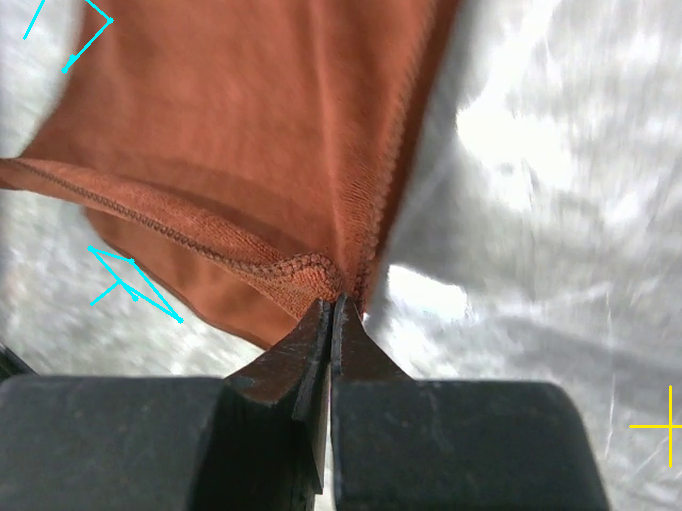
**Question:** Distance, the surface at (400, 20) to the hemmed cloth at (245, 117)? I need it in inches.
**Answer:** 3.7 inches

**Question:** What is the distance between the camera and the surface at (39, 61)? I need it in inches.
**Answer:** 14.3 inches

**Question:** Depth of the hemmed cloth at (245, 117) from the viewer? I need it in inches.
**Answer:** 8.9 inches

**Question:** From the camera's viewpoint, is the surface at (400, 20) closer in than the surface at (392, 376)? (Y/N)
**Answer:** N

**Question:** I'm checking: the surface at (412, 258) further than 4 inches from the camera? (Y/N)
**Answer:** Y

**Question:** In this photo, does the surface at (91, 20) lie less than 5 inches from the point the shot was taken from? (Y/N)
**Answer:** N

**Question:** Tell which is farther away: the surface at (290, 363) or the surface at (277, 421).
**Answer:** the surface at (290, 363)

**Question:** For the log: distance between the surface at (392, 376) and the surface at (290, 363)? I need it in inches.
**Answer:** 0.9 inches

